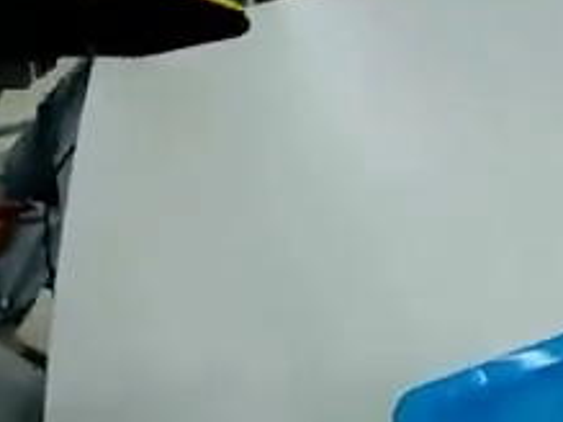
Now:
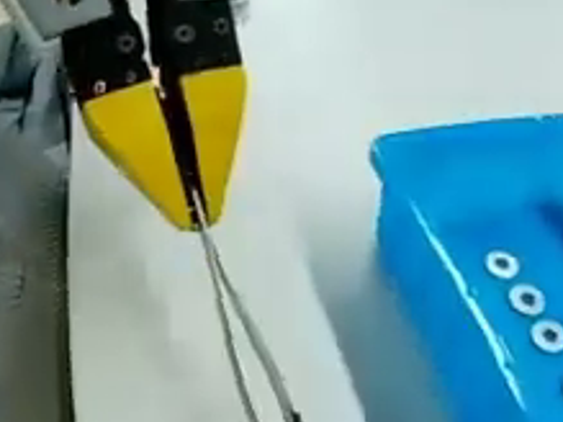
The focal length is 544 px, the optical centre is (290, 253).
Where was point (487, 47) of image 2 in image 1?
[546, 137]
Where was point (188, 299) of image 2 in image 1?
out of view
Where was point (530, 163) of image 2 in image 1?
out of view
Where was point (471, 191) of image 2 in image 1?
out of view
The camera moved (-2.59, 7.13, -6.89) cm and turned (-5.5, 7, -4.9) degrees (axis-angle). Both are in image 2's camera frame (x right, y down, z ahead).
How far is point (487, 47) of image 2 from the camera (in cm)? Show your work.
Same point in image 1: (546, 137)
Lens distortion: too large to triangulate
Depth by eye: about 38.0 cm
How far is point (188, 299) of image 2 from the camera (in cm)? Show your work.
Same point in image 1: out of view, so can't triangulate
Depth by eye: about 22.1 cm
